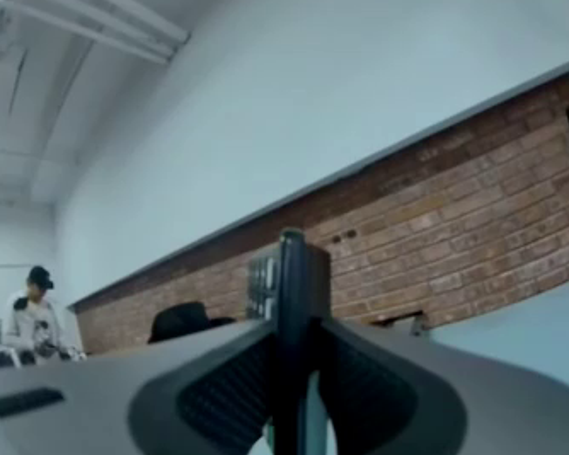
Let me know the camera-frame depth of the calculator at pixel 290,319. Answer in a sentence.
The camera sees the calculator at pixel 290,319 at a depth of 99 millimetres.
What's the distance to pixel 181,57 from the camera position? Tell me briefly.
Pixel 181,57 is at a depth of 1418 millimetres.
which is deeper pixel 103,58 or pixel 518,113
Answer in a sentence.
Ranking pixel 103,58 and pixel 518,113 by depth, the farther comes out as pixel 103,58.
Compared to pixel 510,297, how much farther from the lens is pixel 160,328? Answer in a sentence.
The depth of pixel 160,328 exceeds that of pixel 510,297 by 468 millimetres.
